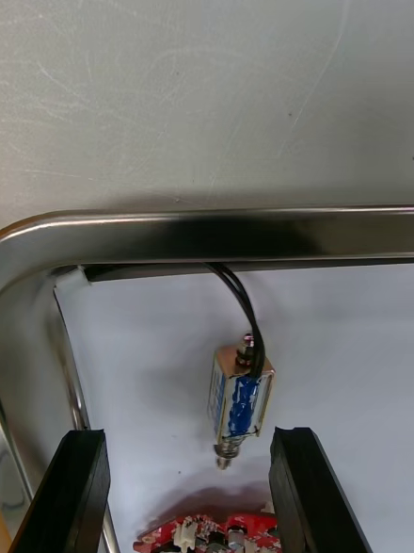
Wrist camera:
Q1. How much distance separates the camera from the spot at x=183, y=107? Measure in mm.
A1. 95 millimetres

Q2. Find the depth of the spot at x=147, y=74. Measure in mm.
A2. 91 millimetres

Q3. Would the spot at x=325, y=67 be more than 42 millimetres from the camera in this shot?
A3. yes

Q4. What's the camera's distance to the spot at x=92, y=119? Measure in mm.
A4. 94 millimetres

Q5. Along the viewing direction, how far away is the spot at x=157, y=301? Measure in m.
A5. 0.116 metres

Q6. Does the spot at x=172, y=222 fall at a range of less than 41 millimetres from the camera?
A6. no

